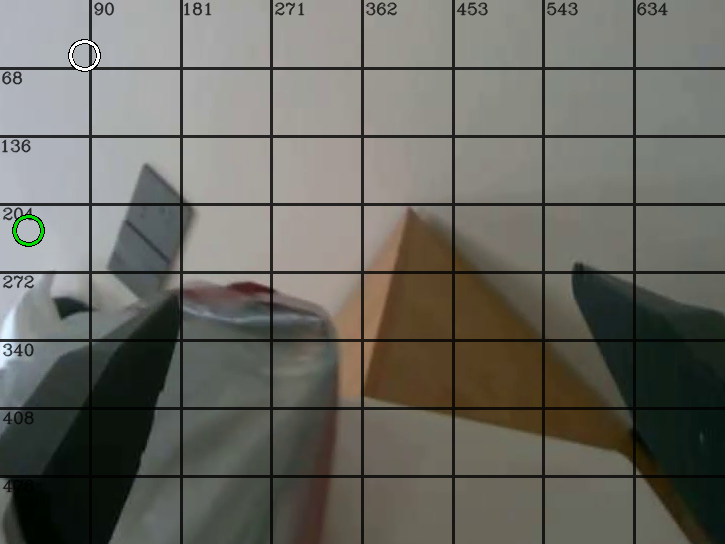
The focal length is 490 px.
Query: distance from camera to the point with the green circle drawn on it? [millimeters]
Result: ~774 millimetres
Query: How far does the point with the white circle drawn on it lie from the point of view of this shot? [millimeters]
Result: ~639 millimetres
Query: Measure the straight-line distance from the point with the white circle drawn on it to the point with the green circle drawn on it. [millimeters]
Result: ~278 millimetres
